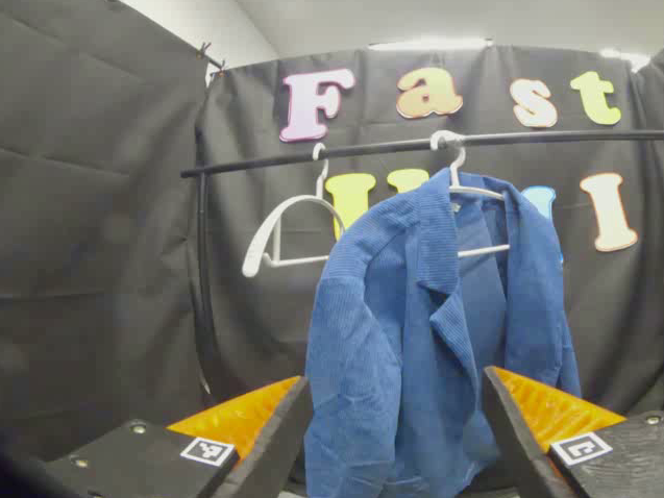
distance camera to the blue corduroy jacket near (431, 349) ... 0.38 m.
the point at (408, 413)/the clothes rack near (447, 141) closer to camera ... The point at (408, 413).
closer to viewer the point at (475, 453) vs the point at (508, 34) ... The point at (475, 453).
